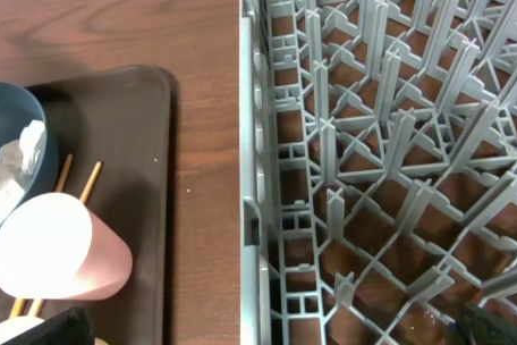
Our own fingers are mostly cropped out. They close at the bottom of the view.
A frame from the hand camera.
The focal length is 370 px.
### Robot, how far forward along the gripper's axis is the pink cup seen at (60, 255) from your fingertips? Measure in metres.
0.141

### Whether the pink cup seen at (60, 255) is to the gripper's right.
Nope

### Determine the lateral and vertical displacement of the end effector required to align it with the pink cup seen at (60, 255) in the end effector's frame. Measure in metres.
0.141 to the left / 0.067 down

